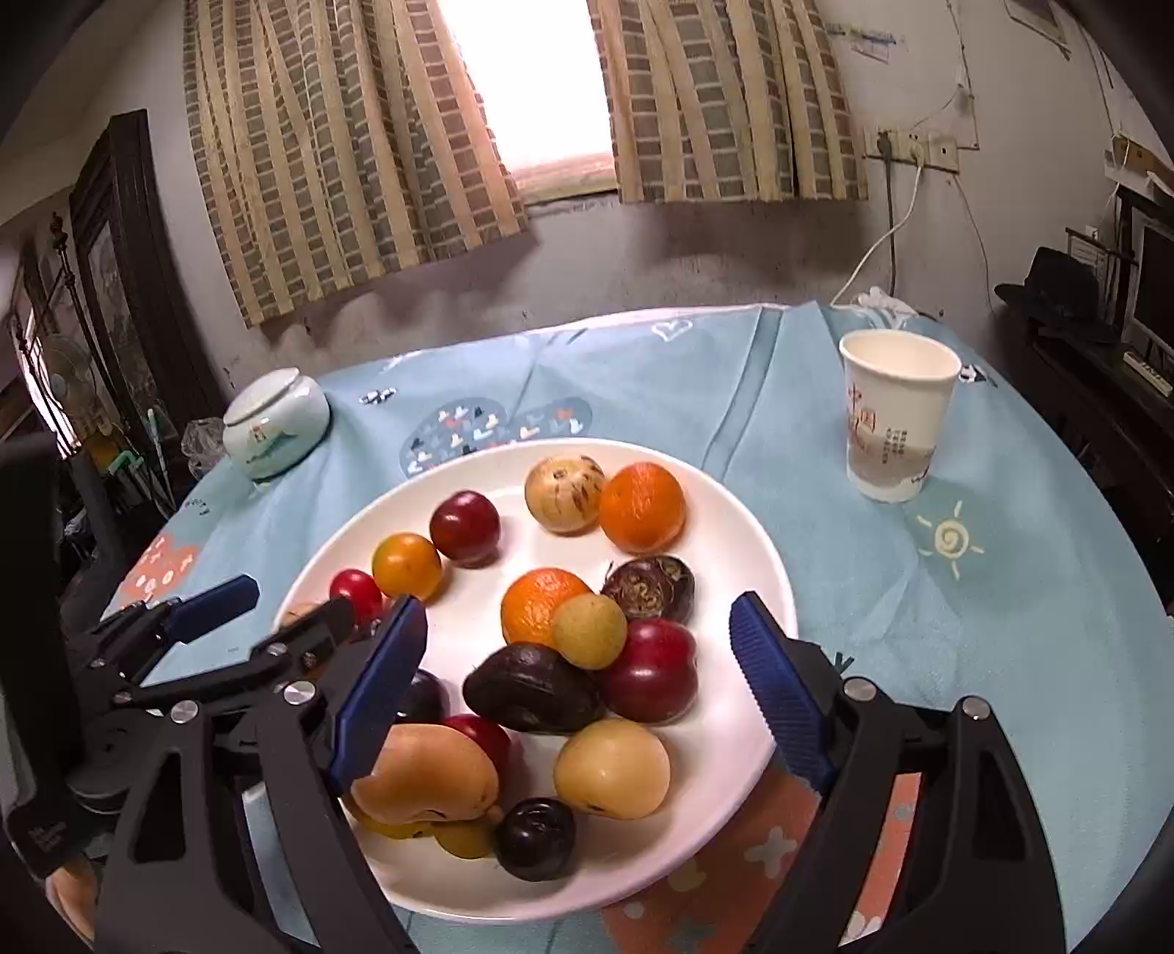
If the photo were rotated 180 degrees, which side of the paper cup would the small red fruit located at <467, 525> be on, right or left?
right

Asked which side of the small red fruit located at <467, 525> the paper cup is on, which answer would be a lie, right or left?
left

If the items were listed from top to bottom as they appear in the image, would the paper cup come before the small red fruit located at <467, 525>?
yes

